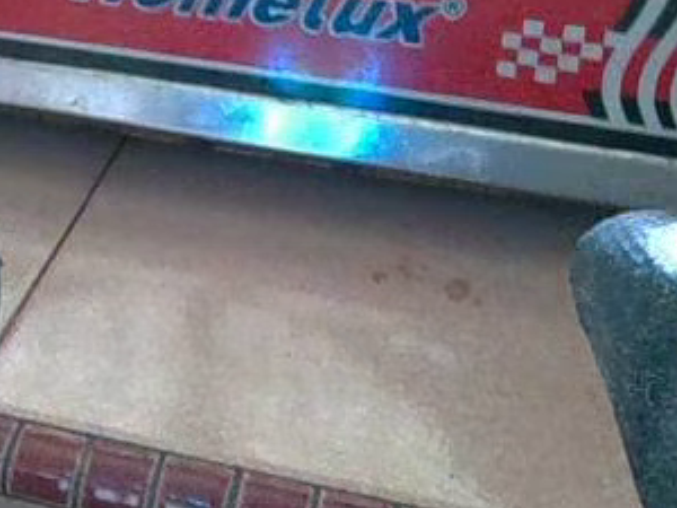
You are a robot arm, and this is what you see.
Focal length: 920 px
(1) Which one is more distant from the lens: the spot at pixel (188, 64) or the spot at pixel (556, 463)?
Solution: the spot at pixel (188, 64)
(2) Please tell me whether the spot at pixel (118, 156) or the spot at pixel (48, 339) is farther from the camera.
Solution: the spot at pixel (118, 156)
(3) what is distance of the spot at pixel (265, 215) to the camera
Report lengths in cm.
Solution: ~29.8 cm
(4) How far off is the spot at pixel (46, 19) from whoever took this picture (cm)?
Solution: ~28.0 cm
(5) Camera-to-spot at pixel (77, 150) range (cm)?
Solution: ~31.8 cm
(6) I want to know how far the spot at pixel (556, 463) is from the spot at pixel (48, 339). Report lengths in cm.
Solution: ~13.9 cm
